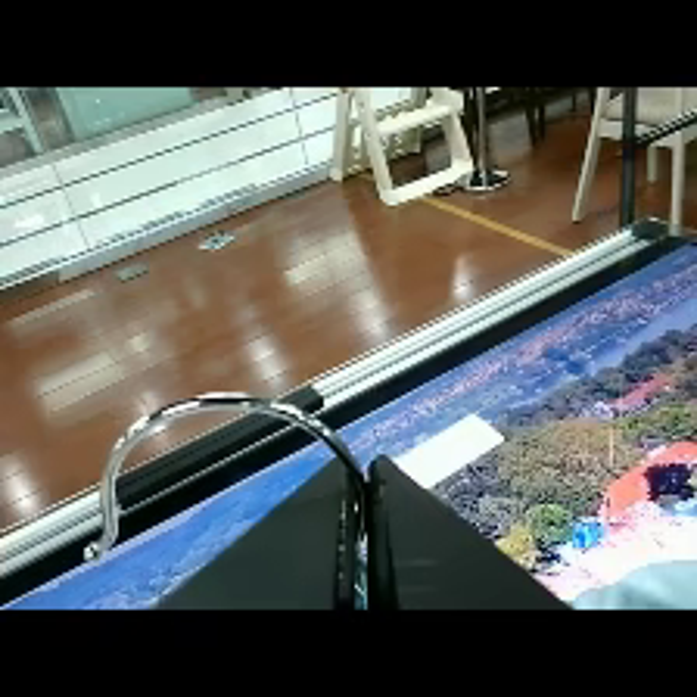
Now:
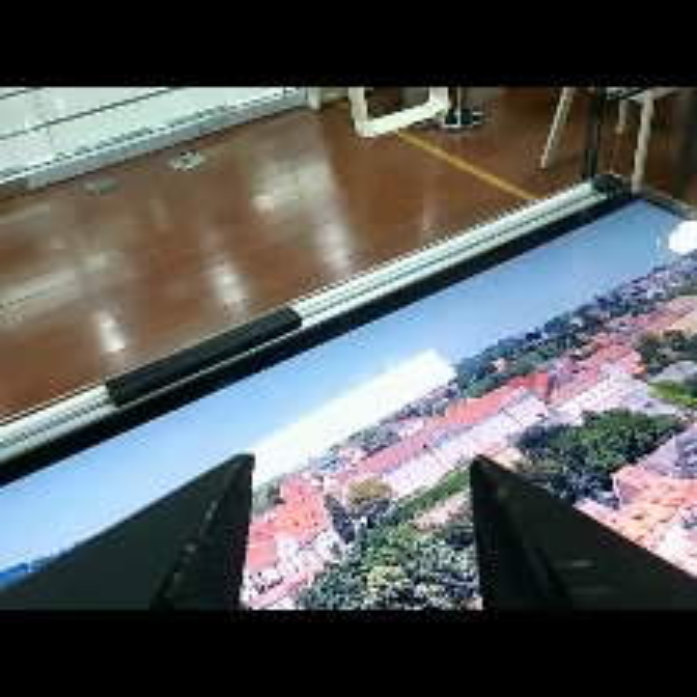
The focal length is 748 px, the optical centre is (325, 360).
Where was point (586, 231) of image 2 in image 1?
[631, 281]
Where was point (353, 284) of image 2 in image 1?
[379, 356]
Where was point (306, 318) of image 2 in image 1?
[329, 397]
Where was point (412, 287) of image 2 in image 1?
[444, 355]
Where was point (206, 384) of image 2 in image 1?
[222, 477]
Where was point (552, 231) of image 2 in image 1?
[594, 284]
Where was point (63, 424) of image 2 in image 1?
[68, 531]
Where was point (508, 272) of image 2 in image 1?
[551, 329]
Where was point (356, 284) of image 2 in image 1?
[382, 356]
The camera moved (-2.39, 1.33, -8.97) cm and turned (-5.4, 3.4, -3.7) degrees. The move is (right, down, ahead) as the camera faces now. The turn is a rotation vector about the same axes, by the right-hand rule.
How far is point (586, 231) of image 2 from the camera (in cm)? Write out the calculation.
Match in image 1: (631, 281)
Lens distortion: small
Without the rotation = (631, 281) rotated by (5.4, -3.4, 3.7) degrees = (591, 230)
Parallax in x = 591 - 586 = 5 px, too small to triangulate
Estimated depth: about 117.5 cm
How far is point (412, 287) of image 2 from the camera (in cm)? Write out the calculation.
Match in image 1: (444, 355)
Lens distortion: small
Without the rotation = (444, 355) rotated by (5.4, -3.4, 3.7) degrees = (402, 291)
Parallax in x = 402 - 412 = -10 px
Pixels from centre = 402 - 325 = 77 px
Depth = (focal length * move right - pixels from centre * move ahead) / parallax = (748 * (-2.39) - 77 * (-8.97)) / (-10) = (-1787.72 - (-690.69)) / (-10) = -1097.03 / (-10) = 109.7 cm
